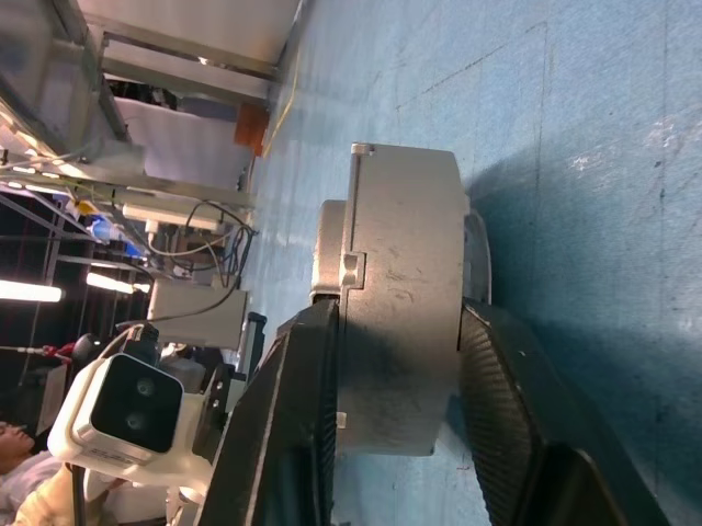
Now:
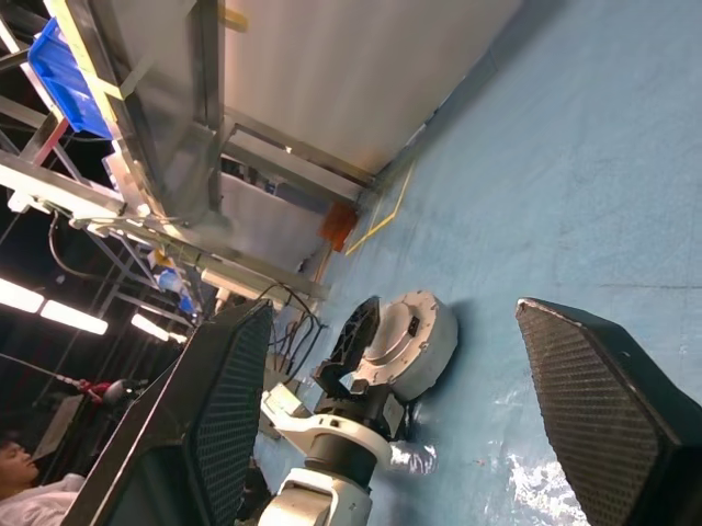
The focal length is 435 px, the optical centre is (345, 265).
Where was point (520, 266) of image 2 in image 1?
[373, 102]
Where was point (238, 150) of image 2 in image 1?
[120, 65]
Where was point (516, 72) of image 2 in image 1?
out of view
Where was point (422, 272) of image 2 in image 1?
[313, 145]
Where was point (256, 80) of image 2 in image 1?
out of view
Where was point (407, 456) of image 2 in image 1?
hidden
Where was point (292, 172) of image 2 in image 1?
[189, 80]
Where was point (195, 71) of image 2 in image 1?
out of view
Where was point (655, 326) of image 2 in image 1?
[461, 110]
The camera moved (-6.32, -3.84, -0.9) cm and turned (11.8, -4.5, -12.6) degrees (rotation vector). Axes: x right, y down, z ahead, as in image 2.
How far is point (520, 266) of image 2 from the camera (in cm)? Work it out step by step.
Match in image 1: (373, 102)
Lens distortion: small
Corrected for the turn = (373, 102) rotated by (-11.8, 4.5, 12.6) degrees = (429, 209)
Disparity in x = 429 − 520 = -91 px
Pixels from centre = 429 − 345 = 84 px
Depth = (focal length × move right − pixels from centre × move ahead) / disparity = (435 × (-6.32) − 84 × (-0.9)) / (-91) = (-2749.2 − (-75.6)) / (-91) = -2673.6 / (-91) = 29.4 cm
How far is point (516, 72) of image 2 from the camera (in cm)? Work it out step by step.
Match in image 1: out of view, so can't triangulate
Depth ≈ 45.5 cm
